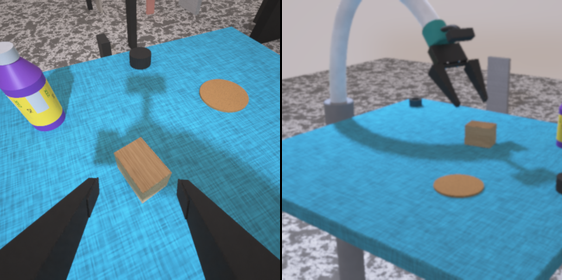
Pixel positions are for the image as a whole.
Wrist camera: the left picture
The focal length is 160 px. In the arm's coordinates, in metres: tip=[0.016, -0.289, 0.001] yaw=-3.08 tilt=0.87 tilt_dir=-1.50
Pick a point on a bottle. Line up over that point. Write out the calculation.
Bottle: pixel (26, 87)
Going straight down, the gripper lands at: (139, 207)
Offset right in the image ≈ -0.148 m
Offset up in the image ≈ 0.130 m
Image right, in the arm's axes = (cos(yaw), sin(yaw)) = (cos(-3.08), sin(-3.08)) = (-0.998, -0.062)
Image up, in the arm's axes = (-sin(yaw), cos(yaw)) = (0.062, -0.998)
Move = offset right · image right + offset up · image up = -0.148 · (-0.998, -0.062) + 0.130 · (0.062, -0.998) = (0.156, -0.121) m
Target = tip + move = (0.016, -0.289) + (0.156, -0.121) = (0.172, -0.410) m
Length of the move = √(0.156² + (-0.121)²) = 0.197 m
Lined up before the move (within 0.02 m)? 0.197 ≥ 0.02, so no
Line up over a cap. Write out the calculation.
Cap: pixel (140, 57)
Going straight down, the gripper lands at: (139, 207)
Offset right in the image ≈ 0.000 m
Offset up in the image ≈ 0.308 m
Image right, in the arm's axes = (cos(yaw), sin(yaw)) = (cos(-3.08), sin(-3.08)) = (-0.998, -0.062)
Image up, in the arm's axes = (-sin(yaw), cos(yaw)) = (0.062, -0.998)
Move = offset right · image right + offset up · image up = 0.000 · (-0.998, -0.062) + 0.308 · (0.062, -0.998) = (0.019, -0.307) m
Target = tip + move = (0.016, -0.289) + (0.019, -0.307) = (0.035, -0.596) m
Length of the move = √(0.019² + (-0.307)²) = 0.308 m
Lined up before the move (within 0.02 m)? 0.308 ≥ 0.02, so no
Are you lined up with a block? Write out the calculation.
Block: pixel (142, 169)
Going straight down, the gripper lands at: (139, 207)
Offset right in the image ≈ 0.005 m
Offset up in the image ≈ 0.033 m
Image right, in the arm's axes = (cos(yaw), sin(yaw)) = (cos(-3.08), sin(-3.08)) = (-0.998, -0.062)
Image up, in the arm's axes = (-sin(yaw), cos(yaw)) = (0.062, -0.998)
Move = offset right · image right + offset up · image up = 0.005 · (-0.998, -0.062) + 0.033 · (0.062, -0.998) = (-0.003, -0.033) m
Target = tip + move = (0.016, -0.289) + (-0.003, -0.033) = (0.013, -0.322) m
Length of the move = √((-0.003)² + (-0.033)²) = 0.033 m
Lined up (within 0.02 m)? 0.033 ≥ 0.02, so no
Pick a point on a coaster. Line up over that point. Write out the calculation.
Coaster: pixel (223, 95)
Going straight down, the gripper lands at: (139, 207)
Offset right in the image ≈ 0.167 m
Offset up in the image ≈ 0.210 m
Image right, in the arm's axes = (cos(yaw), sin(yaw)) = (cos(-3.08), sin(-3.08)) = (-0.998, -0.062)
Image up, in the arm's axes = (-sin(yaw), cos(yaw)) = (0.062, -0.998)
Move = offset right · image right + offset up · image up = 0.167 · (-0.998, -0.062) + 0.210 · (0.062, -0.998) = (-0.154, -0.220) m
Target = tip + move = (0.016, -0.289) + (-0.154, -0.220) = (-0.138, -0.509) m
Length of the move = √((-0.154)² + (-0.220)²) = 0.269 m
Lined up before the move (within 0.02 m)? 0.269 ≥ 0.02, so no
